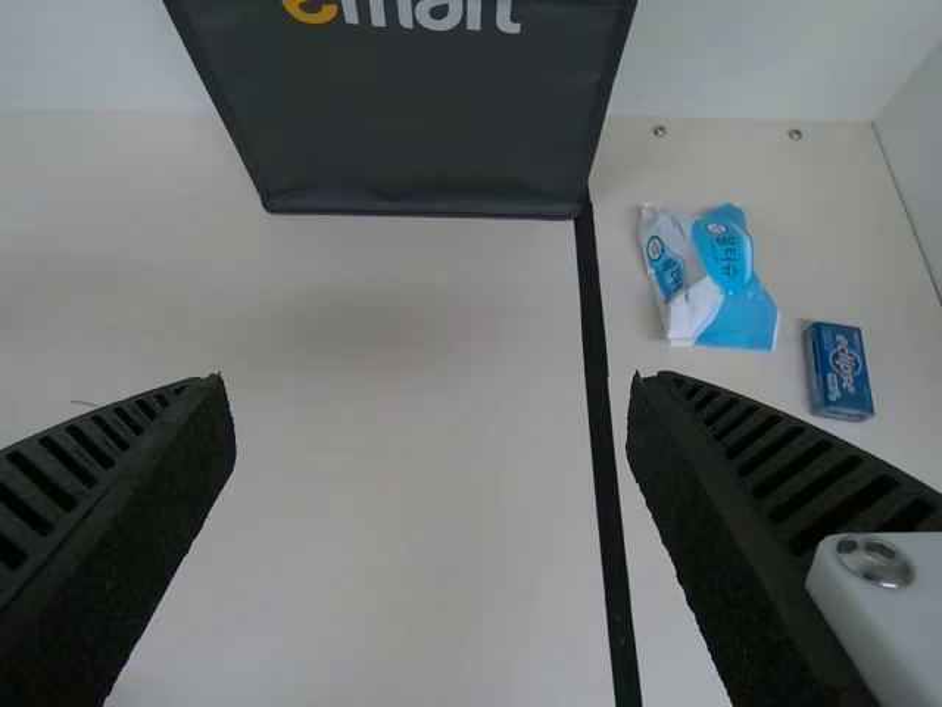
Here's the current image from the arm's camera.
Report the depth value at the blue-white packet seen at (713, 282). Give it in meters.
0.440 meters

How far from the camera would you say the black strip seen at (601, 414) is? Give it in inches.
17.9 inches

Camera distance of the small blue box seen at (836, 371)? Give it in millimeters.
455 millimeters

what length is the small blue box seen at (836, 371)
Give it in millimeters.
80 millimeters

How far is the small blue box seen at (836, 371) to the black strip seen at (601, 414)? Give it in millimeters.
191 millimeters

